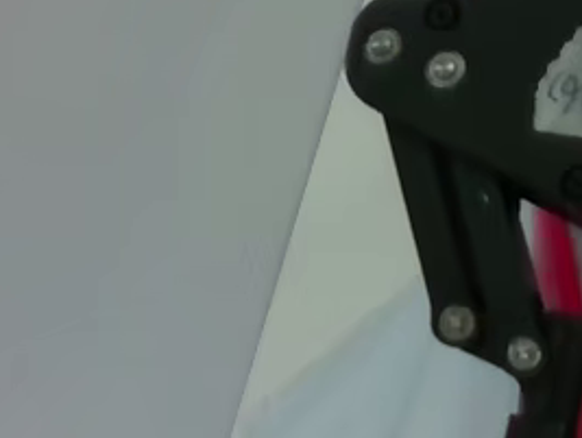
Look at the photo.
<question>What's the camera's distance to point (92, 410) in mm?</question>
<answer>523</answer>
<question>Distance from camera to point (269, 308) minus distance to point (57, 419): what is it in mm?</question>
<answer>94</answer>
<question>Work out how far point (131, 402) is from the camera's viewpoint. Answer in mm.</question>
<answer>536</answer>
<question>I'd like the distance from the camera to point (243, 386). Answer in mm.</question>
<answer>577</answer>
